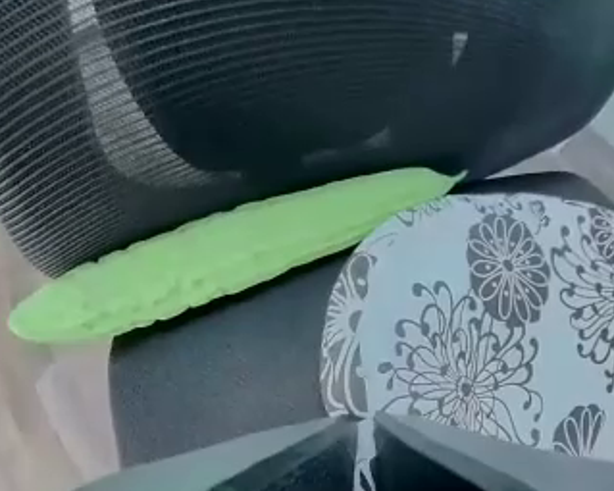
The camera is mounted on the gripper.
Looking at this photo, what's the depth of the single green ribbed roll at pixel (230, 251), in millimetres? ~163 millimetres.
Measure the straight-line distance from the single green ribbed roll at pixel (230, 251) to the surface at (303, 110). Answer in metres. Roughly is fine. ~0.08 metres.
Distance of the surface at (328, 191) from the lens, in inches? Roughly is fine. ~8 inches.
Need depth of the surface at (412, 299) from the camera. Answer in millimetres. ~152 millimetres.
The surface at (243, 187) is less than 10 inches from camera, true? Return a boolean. True
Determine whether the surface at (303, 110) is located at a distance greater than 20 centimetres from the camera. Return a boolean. False
